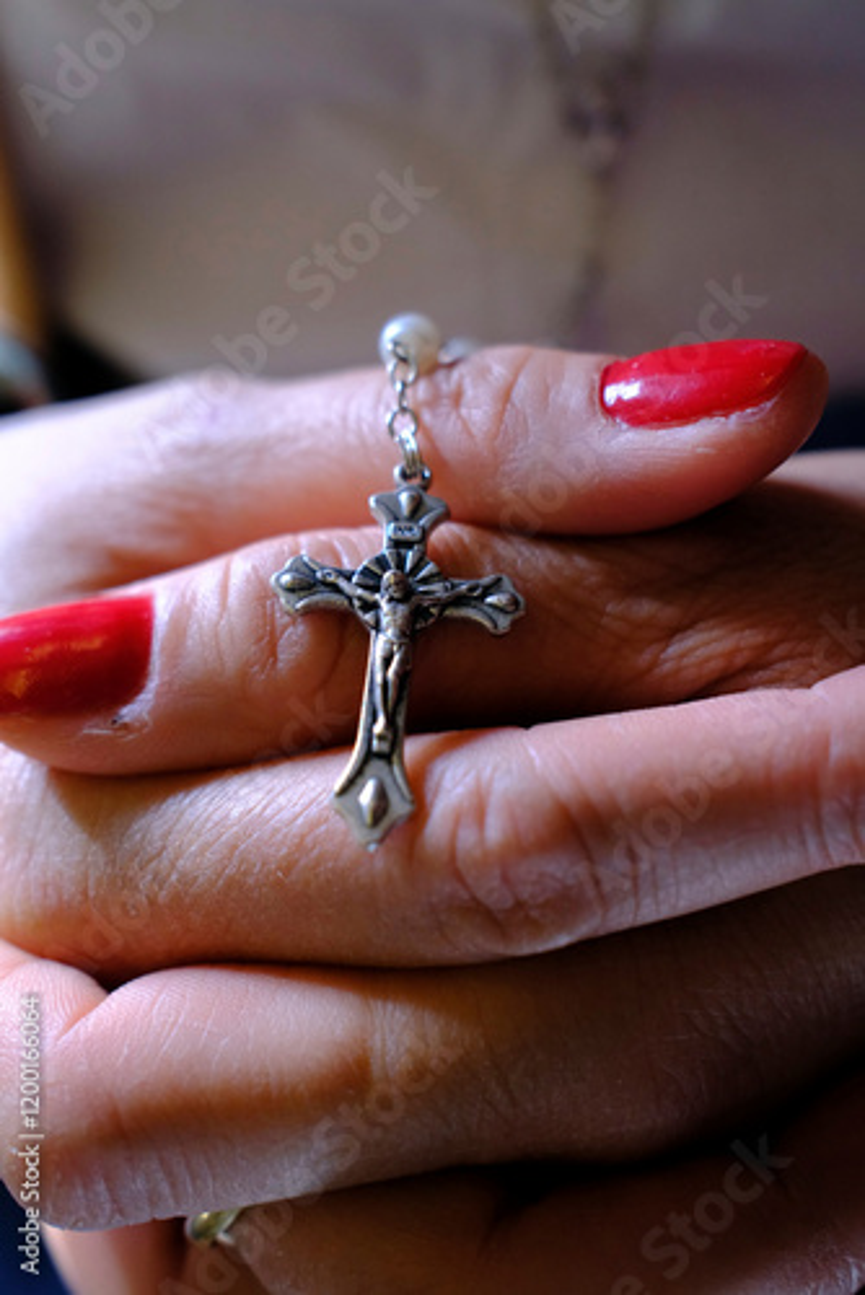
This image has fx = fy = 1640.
camera-to-spot at pixel (389, 198) distance (cm): 22
deeper of the spot at pixel (767, 24) and the spot at pixel (394, 620): spot at pixel (767, 24)
the silver crucifix near (392, 628) range from camera (cm): 15
